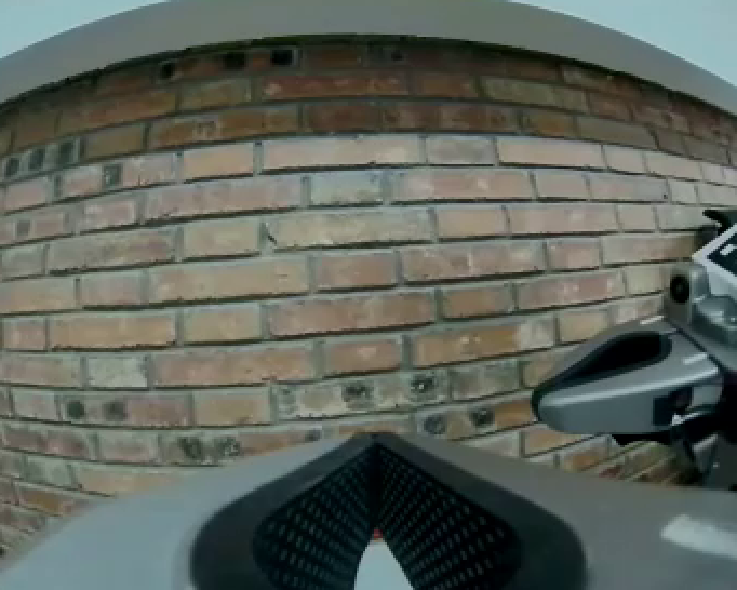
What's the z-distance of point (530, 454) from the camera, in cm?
47.9cm
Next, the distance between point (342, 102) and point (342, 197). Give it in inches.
6.1in
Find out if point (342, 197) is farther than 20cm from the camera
yes
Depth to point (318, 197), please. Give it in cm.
44.5cm
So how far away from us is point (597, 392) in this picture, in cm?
15.8cm
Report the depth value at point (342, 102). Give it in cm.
45.0cm
